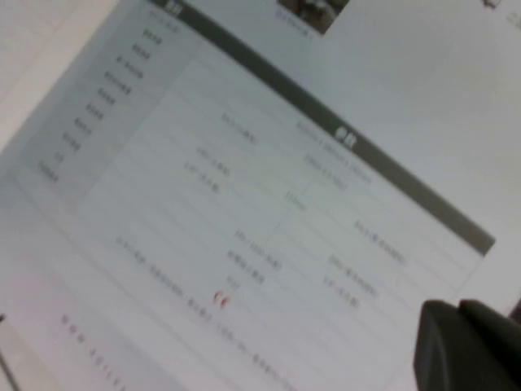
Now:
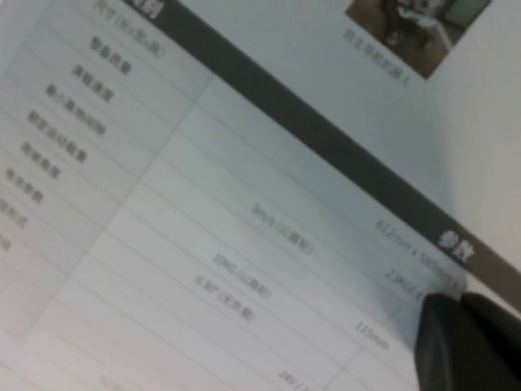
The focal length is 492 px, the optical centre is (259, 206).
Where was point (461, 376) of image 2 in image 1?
on the gripper
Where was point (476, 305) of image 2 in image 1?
on the gripper
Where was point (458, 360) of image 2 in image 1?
on the gripper
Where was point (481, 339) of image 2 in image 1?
on the gripper
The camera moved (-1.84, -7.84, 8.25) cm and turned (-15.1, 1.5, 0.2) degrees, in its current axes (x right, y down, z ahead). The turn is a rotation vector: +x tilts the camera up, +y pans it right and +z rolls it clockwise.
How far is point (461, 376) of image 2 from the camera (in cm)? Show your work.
In image 1: it moves with the camera, so can't triangulate
Estimated depth ≈ 8.6 cm
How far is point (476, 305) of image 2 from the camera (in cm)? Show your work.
In image 1: it moves with the camera, so can't triangulate
Estimated depth ≈ 11.1 cm
